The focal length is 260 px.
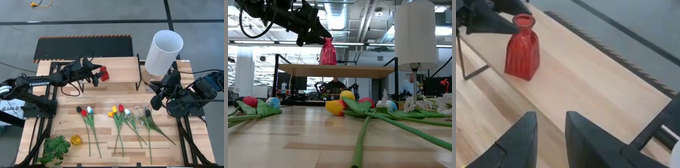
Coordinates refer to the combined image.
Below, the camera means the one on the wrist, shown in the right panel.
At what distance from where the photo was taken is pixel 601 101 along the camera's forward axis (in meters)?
0.464

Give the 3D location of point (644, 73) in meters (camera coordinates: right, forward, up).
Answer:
(0.539, 1.983, 0.080)

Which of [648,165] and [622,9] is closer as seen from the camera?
[648,165]

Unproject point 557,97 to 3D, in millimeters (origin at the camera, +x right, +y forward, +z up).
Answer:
(-19, 454, -23)

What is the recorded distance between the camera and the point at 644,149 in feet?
1.919

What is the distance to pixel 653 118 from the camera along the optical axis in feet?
1.497

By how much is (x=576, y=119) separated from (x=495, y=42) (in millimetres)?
460

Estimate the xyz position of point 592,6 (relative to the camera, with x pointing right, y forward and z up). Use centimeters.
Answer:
(21.9, 248.2, 72.5)

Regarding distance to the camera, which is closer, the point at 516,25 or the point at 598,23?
the point at 516,25

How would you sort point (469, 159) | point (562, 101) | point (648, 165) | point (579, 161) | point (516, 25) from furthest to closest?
point (469, 159) → point (562, 101) → point (516, 25) → point (579, 161) → point (648, 165)

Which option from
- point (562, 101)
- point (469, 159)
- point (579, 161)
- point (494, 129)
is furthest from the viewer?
point (494, 129)

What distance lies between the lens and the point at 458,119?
1.816 ft

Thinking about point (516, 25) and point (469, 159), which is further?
point (469, 159)

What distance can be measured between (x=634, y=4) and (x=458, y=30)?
247.4cm

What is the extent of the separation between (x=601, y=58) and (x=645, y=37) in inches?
73.48

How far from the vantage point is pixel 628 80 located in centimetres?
50.8

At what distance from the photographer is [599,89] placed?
48.1 centimetres

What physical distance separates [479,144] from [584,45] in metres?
0.301

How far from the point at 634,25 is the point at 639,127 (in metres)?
2.076

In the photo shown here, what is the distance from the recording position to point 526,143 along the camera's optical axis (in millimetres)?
75

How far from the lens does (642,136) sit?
0.417 m

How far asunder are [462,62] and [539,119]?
22.6 centimetres

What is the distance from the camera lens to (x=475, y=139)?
531 millimetres
